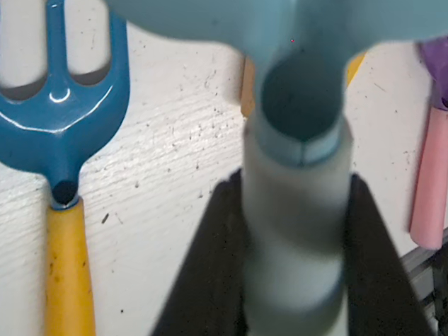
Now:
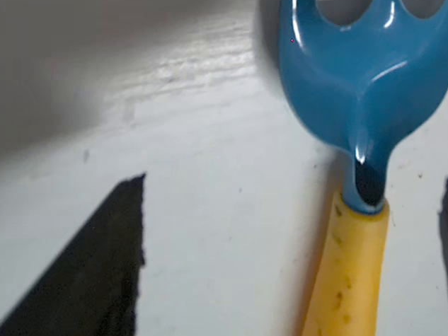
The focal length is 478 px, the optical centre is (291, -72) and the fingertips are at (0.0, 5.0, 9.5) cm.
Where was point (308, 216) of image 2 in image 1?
[38, 223]
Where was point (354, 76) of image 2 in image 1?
[48, 128]
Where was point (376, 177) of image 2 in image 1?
[70, 186]
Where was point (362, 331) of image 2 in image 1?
[72, 286]
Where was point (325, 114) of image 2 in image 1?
[24, 155]
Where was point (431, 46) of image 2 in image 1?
[105, 100]
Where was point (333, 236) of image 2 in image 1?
[47, 230]
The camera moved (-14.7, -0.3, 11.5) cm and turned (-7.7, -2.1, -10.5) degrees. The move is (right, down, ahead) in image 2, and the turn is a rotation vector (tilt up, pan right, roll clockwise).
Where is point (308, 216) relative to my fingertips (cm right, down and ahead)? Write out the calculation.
In image 1: (38, 223)
Lens distortion: small
Corrected for the turn = (38, 223) rotated by (7.7, 2.1, 10.5) degrees = (35, 92)
Disparity in x = 35 - 308 = -273 px
Pixels from centre = 35 - 291 = -256 px
Depth = (focal length * move right - pixels from centre * move ahead) / disparity = (478 * (-14.7) - (-256) * 11.5) / (-273) = (-7026.6 - (-2944)) / (-273) = -4082.6 / (-273) = 15.0 cm
Right of the camera: about 0.5 cm
Down from the camera: about 8.5 cm
From the fingertips = (right, down, depth) - fingertips = (0.5, 8.5, 15.0) - (0.0, 5.0, 9.5) = (0.5, 3.5, 5.5) cm
Would the fingertips close on that exact spot? no
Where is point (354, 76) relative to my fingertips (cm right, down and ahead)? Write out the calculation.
In image 1: (48, 128)
Lens distortion: small
Corrected for the turn = (48, 128) rotated by (7.7, 2.1, 10.5) degrees = (54, 11)
Disparity in x = 54 - 354 = -300 px
Pixels from centre = 54 - 291 = -237 px
Depth = (focal length * move right - pixels from centre * move ahead) / disparity = (478 * (-14.7) - (-237) * 11.5) / (-300) = (-7026.6 - (-2725.5)) / (-300) = -4301.1 / (-300) = 14.3 cm
Right of the camera: about 1.9 cm
Down from the camera: about 4.1 cm
From the fingertips = (right, down, depth) - fingertips = (1.9, 4.1, 14.3) - (0.0, 5.0, 9.5) = (1.9, -0.9, 4.8) cm
Would the fingertips close on that exact spot? no
